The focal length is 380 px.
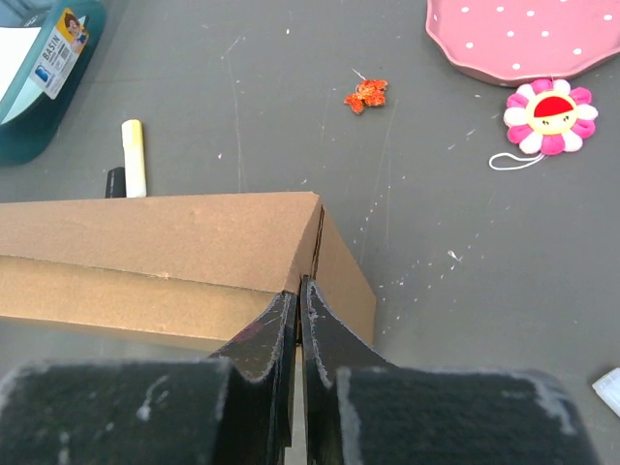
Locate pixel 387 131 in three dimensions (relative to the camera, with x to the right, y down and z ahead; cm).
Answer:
(7.7, -10.5, 38.0)

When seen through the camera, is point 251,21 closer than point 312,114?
No

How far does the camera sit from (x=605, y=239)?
288 mm

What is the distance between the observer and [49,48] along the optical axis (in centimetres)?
50.2

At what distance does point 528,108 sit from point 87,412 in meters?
0.380

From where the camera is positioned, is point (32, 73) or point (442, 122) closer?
point (442, 122)

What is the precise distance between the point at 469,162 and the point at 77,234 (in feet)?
1.019

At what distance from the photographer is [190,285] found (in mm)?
163

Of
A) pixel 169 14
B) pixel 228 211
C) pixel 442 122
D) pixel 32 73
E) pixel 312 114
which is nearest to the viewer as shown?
pixel 228 211

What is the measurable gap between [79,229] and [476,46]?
1.260ft

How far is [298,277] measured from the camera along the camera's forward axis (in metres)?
0.141

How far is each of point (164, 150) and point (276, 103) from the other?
0.150 metres

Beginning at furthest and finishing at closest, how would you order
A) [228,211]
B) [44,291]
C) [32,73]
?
1. [32,73]
2. [44,291]
3. [228,211]

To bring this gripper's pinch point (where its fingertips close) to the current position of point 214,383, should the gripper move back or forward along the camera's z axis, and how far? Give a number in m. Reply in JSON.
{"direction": "back", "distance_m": 0.117}

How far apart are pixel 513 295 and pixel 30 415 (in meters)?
0.322

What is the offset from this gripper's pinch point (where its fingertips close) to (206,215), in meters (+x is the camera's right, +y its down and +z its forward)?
(-0.041, -0.029, 0.016)

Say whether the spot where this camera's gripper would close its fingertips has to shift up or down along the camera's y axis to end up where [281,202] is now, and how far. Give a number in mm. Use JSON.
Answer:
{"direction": "up", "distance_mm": 34}

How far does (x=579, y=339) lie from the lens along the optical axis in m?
0.271

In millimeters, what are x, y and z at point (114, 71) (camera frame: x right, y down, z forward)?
(-287, -242, 552)

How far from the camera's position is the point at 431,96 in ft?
1.243

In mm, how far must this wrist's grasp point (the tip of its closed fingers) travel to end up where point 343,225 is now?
214

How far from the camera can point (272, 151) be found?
41.3 cm

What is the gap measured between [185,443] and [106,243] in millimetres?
157

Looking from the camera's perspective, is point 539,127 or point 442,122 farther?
point 442,122

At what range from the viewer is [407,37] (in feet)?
1.360

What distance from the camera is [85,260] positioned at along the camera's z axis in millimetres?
159

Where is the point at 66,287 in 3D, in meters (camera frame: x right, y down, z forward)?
(-0.119, 0.025, 0.184)
